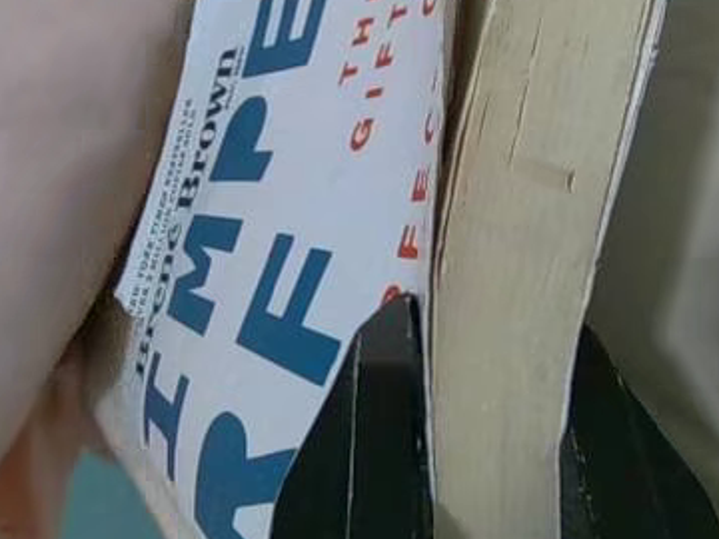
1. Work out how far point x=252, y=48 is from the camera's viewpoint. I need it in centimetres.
approx. 21.3cm
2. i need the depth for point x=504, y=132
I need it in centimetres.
approx. 8.0cm
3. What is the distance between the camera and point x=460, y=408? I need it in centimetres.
approx. 7.5cm
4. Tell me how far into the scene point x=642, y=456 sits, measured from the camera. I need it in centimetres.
approx. 7.2cm
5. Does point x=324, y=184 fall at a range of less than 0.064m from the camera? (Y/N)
N
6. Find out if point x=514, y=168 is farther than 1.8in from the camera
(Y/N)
Y
